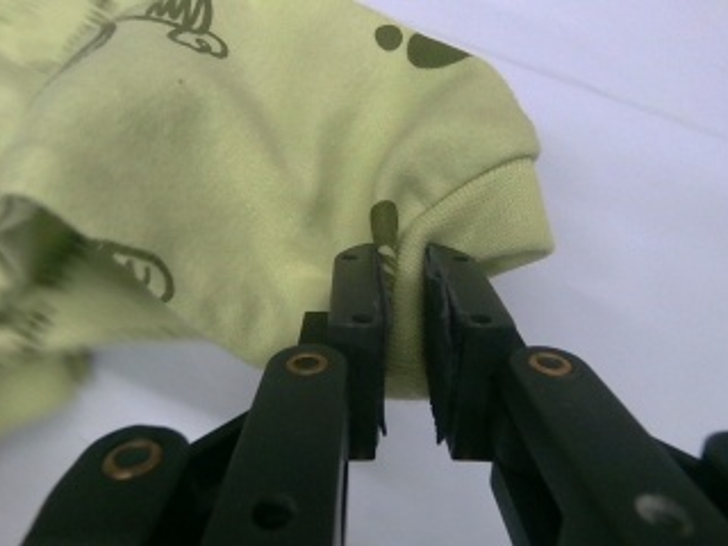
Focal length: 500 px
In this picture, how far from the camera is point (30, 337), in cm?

11.1

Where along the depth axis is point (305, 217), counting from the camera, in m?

0.119

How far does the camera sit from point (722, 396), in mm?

148

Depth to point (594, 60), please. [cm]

16.9

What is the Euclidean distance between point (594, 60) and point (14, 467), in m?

0.223

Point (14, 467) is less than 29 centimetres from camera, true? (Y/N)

Y

